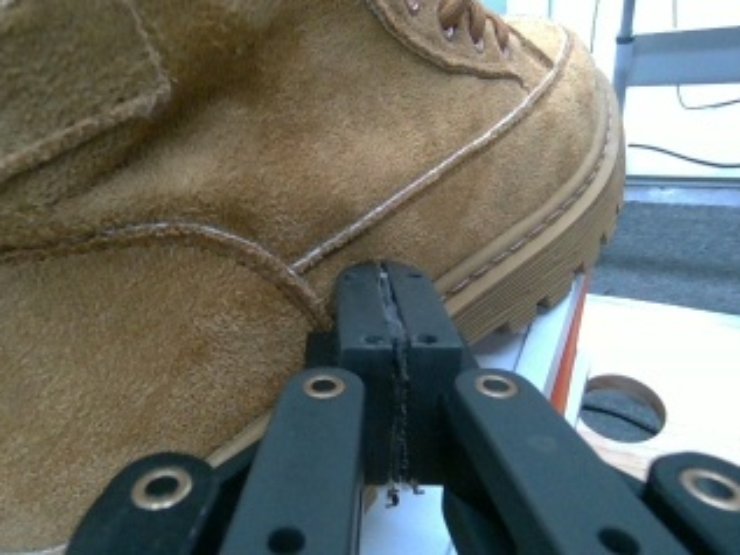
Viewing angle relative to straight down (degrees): 50
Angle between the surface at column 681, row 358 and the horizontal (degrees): 0
